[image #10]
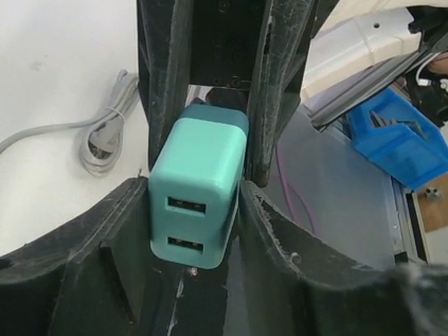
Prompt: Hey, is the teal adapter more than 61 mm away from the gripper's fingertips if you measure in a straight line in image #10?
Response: no

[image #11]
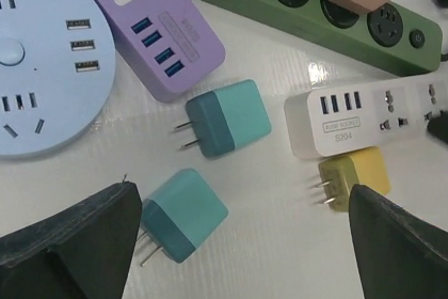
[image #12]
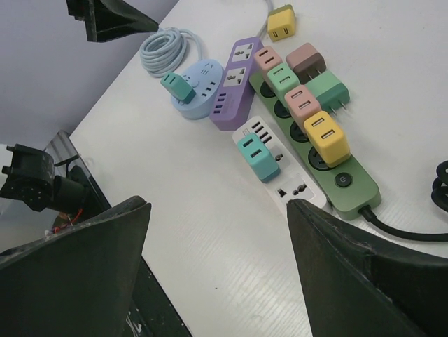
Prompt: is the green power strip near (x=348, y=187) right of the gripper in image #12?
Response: yes

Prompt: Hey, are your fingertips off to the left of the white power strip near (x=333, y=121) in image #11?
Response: yes

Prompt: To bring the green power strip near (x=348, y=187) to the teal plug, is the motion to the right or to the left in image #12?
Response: left

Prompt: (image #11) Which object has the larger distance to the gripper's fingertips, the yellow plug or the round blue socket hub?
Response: yellow plug

